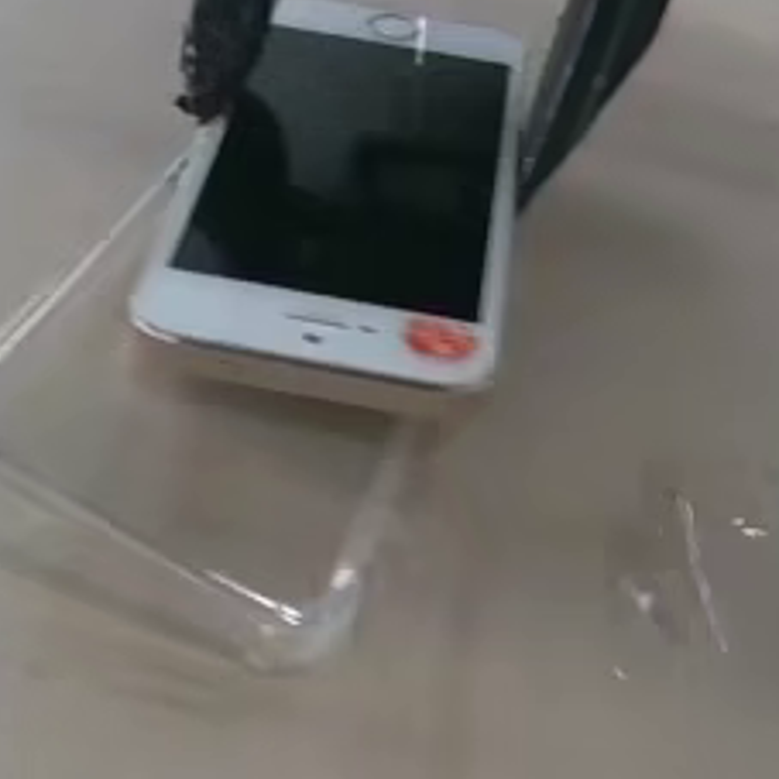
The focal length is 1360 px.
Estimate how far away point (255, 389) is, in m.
0.213
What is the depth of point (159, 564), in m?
0.183
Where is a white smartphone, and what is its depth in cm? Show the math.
Location: (334, 238)
Opposite edges: (188, 160), (513, 219)
Size in pixels = √((513 - 188)² + (219 - 160)²) = 330 px
Real size ≈ 5.7 cm
Depth = focal length · real size / size in pixels = 1360 · 5.7 / 330 = 23.5 cm
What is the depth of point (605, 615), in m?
0.191
